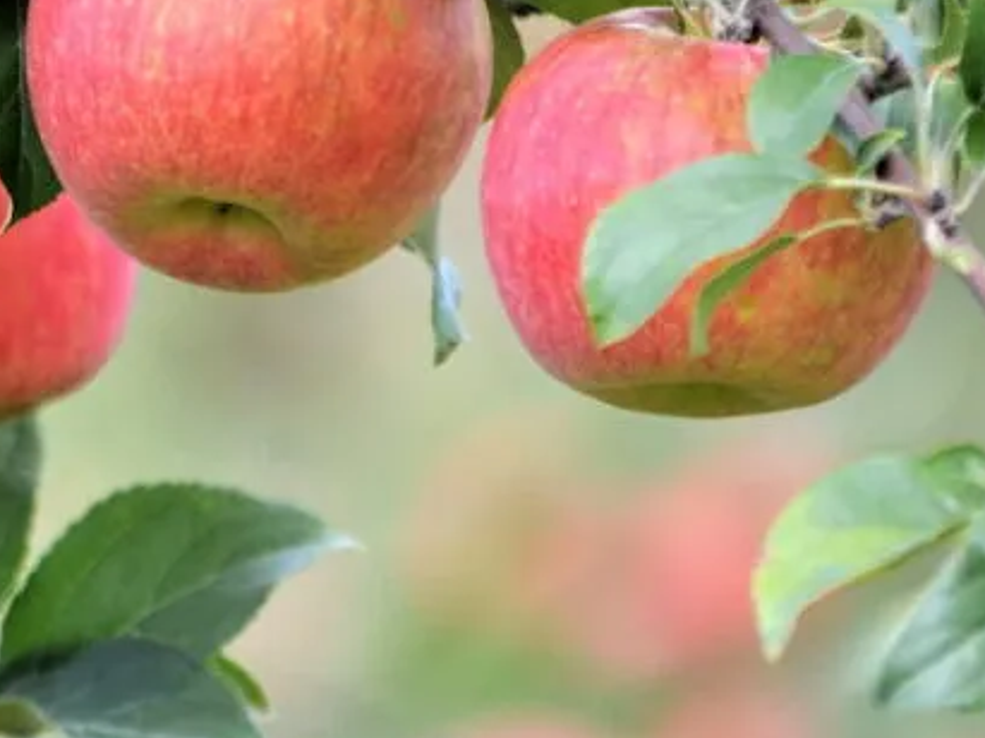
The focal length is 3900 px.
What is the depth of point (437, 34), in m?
0.606
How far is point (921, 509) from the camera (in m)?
0.512
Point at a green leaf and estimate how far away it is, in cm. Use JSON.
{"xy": [161, 573], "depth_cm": 75.3}
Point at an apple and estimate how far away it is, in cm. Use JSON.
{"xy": [638, 142], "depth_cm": 59.8}
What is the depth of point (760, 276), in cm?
59.2
